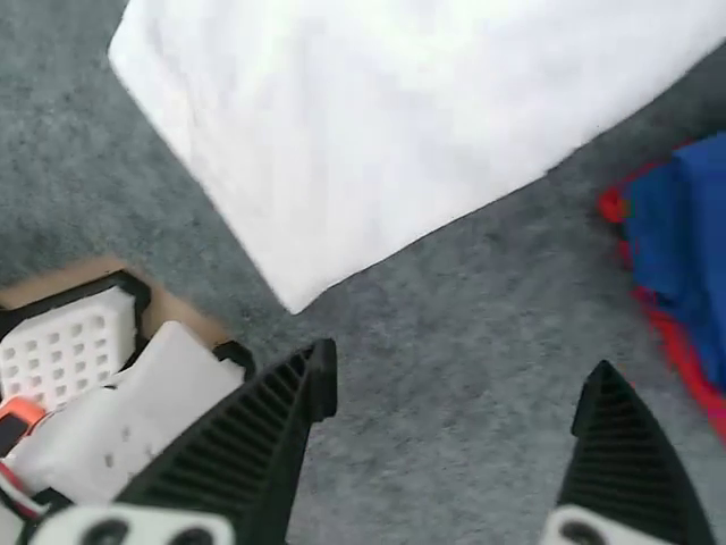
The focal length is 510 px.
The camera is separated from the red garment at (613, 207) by nineteen centimetres.
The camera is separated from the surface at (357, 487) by twenty-seven centimetres.
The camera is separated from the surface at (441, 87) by eighteen centimetres.
